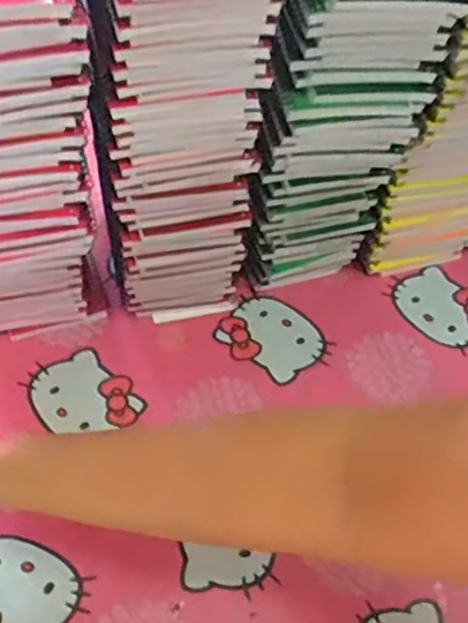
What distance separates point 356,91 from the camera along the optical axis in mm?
420

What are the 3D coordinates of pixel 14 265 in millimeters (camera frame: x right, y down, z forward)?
(-156, -32, 451)

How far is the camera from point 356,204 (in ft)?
1.73

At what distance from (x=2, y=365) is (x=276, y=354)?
22.2 cm

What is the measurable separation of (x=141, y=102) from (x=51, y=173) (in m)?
0.07

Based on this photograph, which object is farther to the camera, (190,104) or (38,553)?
(38,553)

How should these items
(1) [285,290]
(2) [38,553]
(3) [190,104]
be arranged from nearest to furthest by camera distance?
(3) [190,104] < (2) [38,553] < (1) [285,290]

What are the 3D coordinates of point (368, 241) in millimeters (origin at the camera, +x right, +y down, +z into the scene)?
(113, -59, 577)

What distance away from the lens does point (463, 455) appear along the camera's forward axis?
27.5cm

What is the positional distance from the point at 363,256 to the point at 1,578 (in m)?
0.39

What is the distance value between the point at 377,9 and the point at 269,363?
269mm

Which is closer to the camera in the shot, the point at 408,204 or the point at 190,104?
the point at 190,104

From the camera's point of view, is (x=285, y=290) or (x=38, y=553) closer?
(x=38, y=553)

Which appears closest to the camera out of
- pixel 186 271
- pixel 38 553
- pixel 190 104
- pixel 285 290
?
pixel 190 104

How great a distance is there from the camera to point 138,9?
1.111ft

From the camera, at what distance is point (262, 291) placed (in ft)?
1.91

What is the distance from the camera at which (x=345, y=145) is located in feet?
1.48

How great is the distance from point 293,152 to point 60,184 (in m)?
0.16

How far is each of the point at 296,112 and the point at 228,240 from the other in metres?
0.11

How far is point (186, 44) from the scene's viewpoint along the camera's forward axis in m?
0.36

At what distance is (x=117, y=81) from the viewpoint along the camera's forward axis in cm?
36.6

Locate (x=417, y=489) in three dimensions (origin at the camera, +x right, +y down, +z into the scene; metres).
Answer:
(0.077, 0.076, 0.287)

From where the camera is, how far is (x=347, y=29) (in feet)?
1.28
